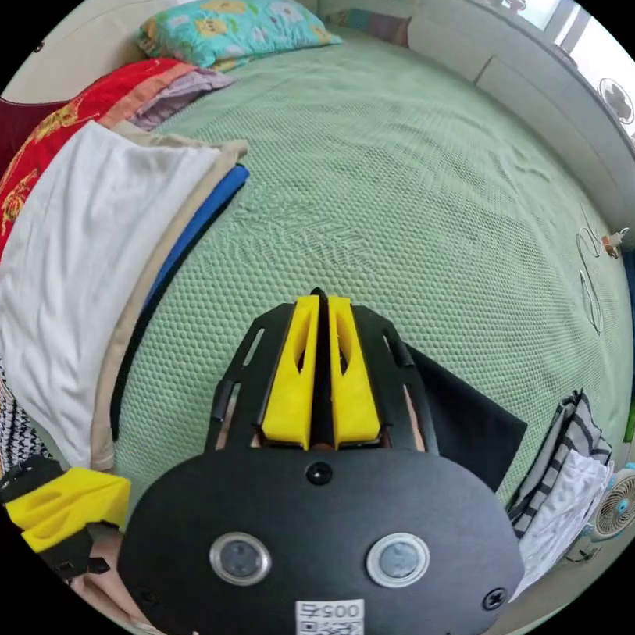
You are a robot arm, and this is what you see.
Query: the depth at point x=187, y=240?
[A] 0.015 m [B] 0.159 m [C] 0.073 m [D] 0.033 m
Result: [B] 0.159 m
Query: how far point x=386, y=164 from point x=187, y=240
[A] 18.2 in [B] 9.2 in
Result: [B] 9.2 in
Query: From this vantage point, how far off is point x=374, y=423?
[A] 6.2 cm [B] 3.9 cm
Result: [A] 6.2 cm
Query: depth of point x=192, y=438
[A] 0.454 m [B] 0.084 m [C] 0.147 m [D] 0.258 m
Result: [C] 0.147 m
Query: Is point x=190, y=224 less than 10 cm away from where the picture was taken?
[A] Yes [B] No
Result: [B] No
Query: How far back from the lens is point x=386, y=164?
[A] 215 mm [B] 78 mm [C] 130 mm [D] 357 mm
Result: [A] 215 mm
